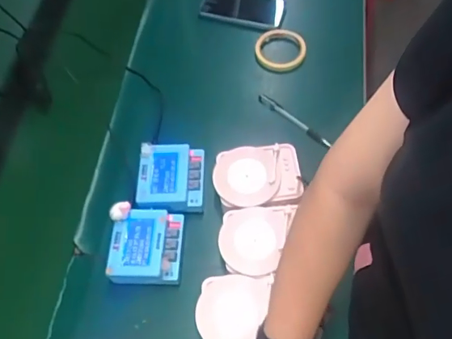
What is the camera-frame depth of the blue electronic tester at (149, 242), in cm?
67.7
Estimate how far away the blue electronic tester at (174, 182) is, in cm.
72.6
